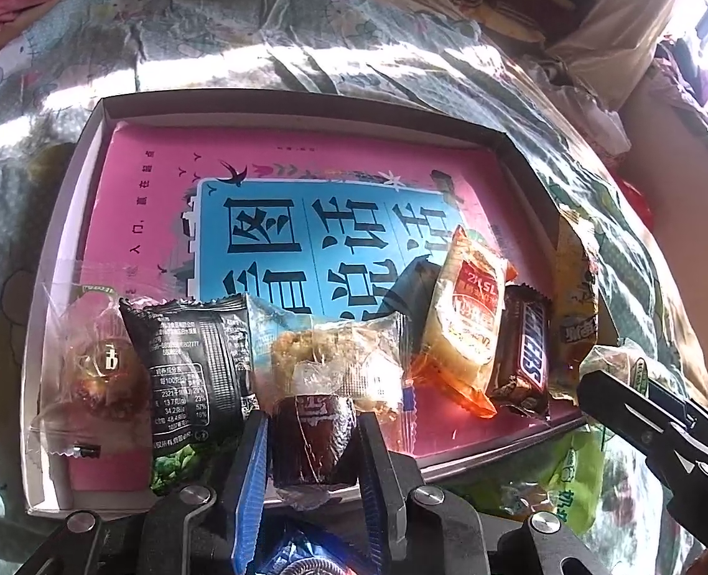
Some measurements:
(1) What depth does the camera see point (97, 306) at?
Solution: 115 mm
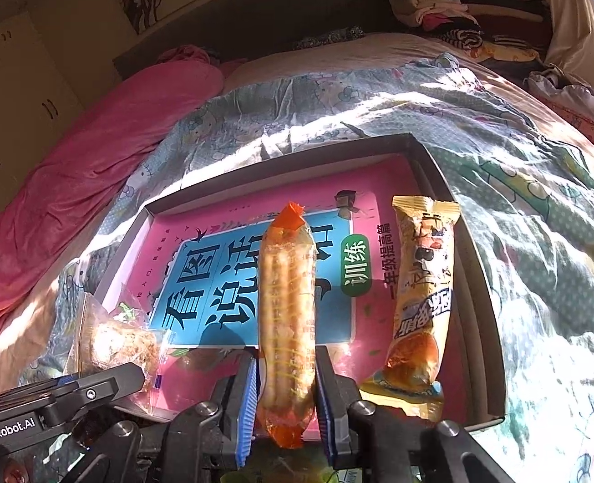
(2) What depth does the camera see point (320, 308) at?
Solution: 162 mm
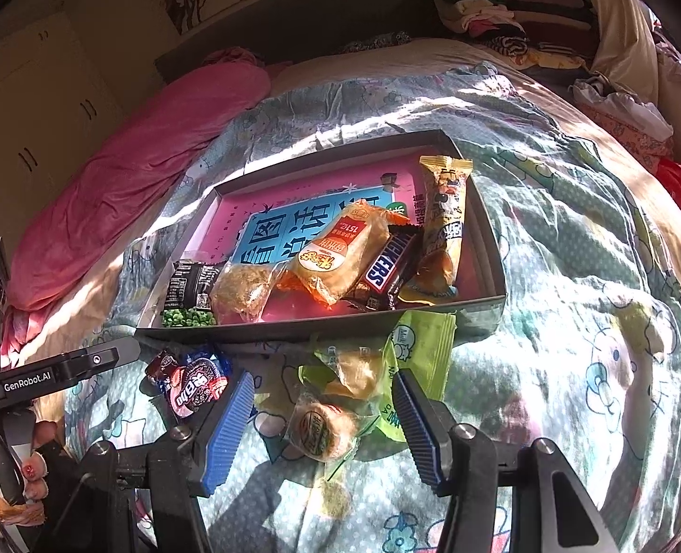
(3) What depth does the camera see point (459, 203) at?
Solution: 177 mm
